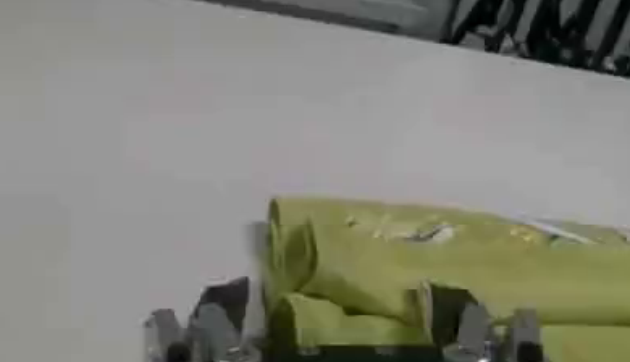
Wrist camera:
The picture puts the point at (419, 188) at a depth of 34.1 cm.
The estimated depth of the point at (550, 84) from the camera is 58.9 cm.
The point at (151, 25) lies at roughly 51.1 cm from the camera.
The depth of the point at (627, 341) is 24.0 cm.
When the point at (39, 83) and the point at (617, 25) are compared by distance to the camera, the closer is the point at (39, 83).
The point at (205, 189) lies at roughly 29.6 cm from the camera.
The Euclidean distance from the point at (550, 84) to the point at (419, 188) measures 33.3 cm.
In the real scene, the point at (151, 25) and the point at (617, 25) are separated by 118.6 cm, point to point.
